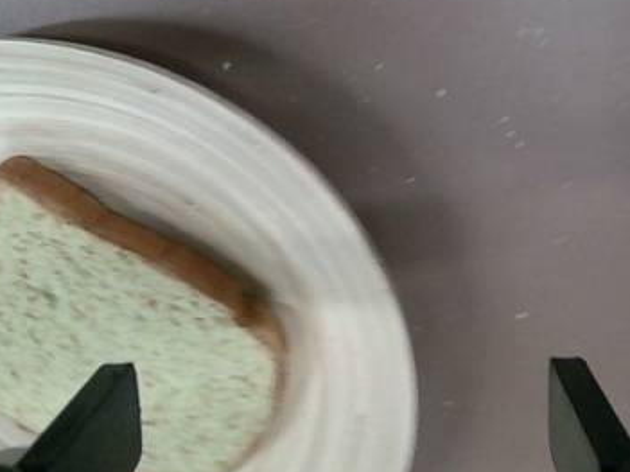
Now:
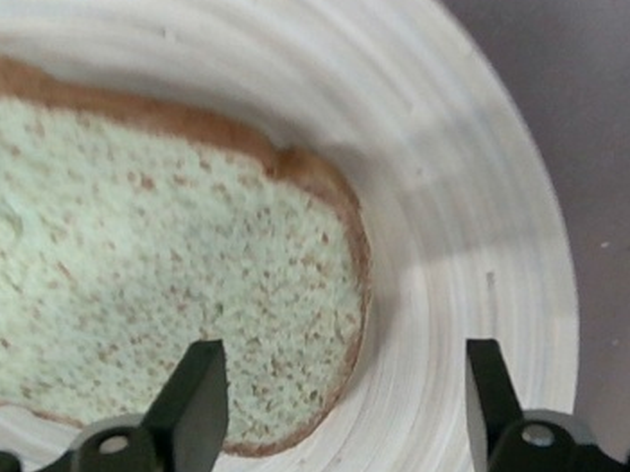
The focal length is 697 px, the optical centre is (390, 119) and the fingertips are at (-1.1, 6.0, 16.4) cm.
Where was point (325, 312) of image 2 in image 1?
[245, 413]
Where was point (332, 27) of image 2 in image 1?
[303, 242]
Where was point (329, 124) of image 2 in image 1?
[282, 291]
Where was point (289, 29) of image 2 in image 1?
[275, 232]
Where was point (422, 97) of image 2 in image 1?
[348, 299]
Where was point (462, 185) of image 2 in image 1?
[358, 357]
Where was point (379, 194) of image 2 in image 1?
[303, 343]
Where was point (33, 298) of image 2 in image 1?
[46, 351]
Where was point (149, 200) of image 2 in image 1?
[150, 313]
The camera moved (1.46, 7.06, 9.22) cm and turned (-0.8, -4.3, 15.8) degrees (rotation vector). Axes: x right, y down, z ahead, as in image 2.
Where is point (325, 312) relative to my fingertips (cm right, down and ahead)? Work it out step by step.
Match in image 1: (245, 413)
Lens distortion: small
With the camera's turn undone = (245, 413) rotated by (0.8, 4.3, -15.8) degrees = (381, 420)
Parallax in y = 420 - 312 = 108 px
Pixels from centre = 420 - 119 = 301 px
Depth = (focal length · move down - pixels from centre · move ahead) / parallax = (697 · 7.06 - 301 · 9.22) / 108 = (4920.82 - 2775.22) / 108 = 2145.6 / 108 = 19.9 cm
Right of the camera = (x - centre x) · depth / focal length = (325 - 390) · 19.9 / 697 = -1.9 cm
Down from the camera = (y - centre y) · depth / focal length = (312 - 119) · 19.9 / 697 = 5.5 cm
From the fingertips = (right, down, depth) - fingertips = (-1.9, 5.5, 19.9) - (-1.1, 6.0, 16.4) = (-0.8, -0.5, 3.5) cm
Would the fingertips close on that exact spot? no
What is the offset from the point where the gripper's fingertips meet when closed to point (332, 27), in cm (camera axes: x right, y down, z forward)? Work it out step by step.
Match in image 1: (303, 242)
Lens distortion: small
With the camera's turn undone = (303, 242) rotated by (0.8, 4.3, -15.8) degrees = (390, 243)
Parallax in y = 243 - 27 = 216 px
Pixels from centre = 243 - 119 = 124 px
Depth = (focal length · move down - pixels from centre · move ahead) / parallax = (697 · 7.06 - 124 · 9.22) / 216 = (4920.82 - 1143.28) / 216 = 3777.54 / 216 = 17.5 cm
Right of the camera = (x - centre x) · depth / focal length = (332 - 390) · 17.5 / 697 = -1.5 cm
Down from the camera = (y - centre y) · depth / focal length = (27 - 119) · 17.5 / 697 = -2.3 cm
From the fingertips = (right, down, depth) - fingertips = (-1.5, -2.3, 17.5) - (-1.1, 6.0, 16.4) = (-0.4, -8.3, 1.1) cm
Would the fingertips close on that exact spot? no
